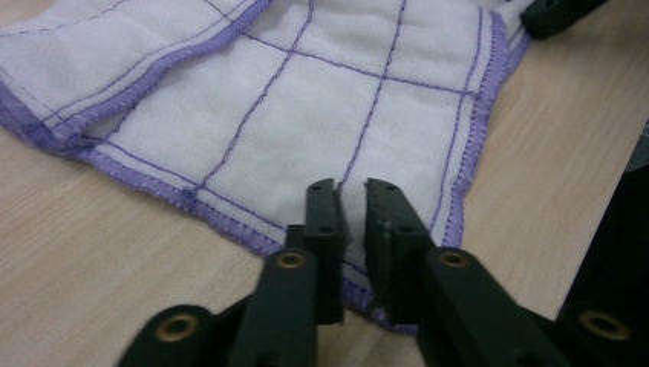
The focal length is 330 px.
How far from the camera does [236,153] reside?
0.127 meters

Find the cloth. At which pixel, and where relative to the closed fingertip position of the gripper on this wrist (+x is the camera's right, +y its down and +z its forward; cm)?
[306,98], offset (-1.7, -4.4, 2.8)

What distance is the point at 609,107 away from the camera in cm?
14.6

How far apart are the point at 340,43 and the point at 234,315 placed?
131mm

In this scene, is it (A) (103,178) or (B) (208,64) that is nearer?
(A) (103,178)

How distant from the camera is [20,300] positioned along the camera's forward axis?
0.100 m

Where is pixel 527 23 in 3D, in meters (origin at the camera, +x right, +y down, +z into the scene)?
(0.101, -0.080, 0.164)

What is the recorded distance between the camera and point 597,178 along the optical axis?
0.417 ft

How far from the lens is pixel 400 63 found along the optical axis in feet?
0.479

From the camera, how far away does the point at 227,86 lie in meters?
0.143

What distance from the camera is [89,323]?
0.097 m

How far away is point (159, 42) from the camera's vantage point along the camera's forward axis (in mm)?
142

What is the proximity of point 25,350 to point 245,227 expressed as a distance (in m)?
0.069

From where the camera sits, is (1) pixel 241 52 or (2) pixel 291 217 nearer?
(2) pixel 291 217

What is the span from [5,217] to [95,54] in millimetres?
68

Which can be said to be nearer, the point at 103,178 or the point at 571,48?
the point at 103,178

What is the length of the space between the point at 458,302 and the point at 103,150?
0.423 feet

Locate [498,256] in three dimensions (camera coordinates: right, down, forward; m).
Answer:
(0.058, 0.024, 0.111)
